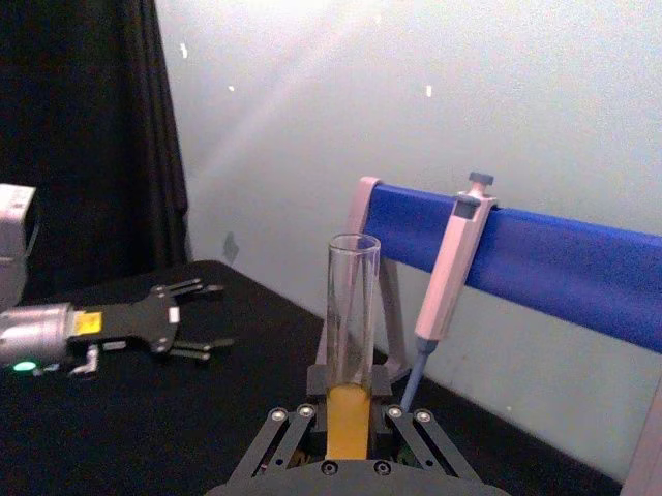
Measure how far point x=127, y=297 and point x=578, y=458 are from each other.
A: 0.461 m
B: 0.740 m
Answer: B
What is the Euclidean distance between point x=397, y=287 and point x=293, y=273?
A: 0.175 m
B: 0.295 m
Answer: B
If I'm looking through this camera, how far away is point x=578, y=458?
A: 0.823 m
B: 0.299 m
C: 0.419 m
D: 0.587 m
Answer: C
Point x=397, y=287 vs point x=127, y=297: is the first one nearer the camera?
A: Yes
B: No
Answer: A
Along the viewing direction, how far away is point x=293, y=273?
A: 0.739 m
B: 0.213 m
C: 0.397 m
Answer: A
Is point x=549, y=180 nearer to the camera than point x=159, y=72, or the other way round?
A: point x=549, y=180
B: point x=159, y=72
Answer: A
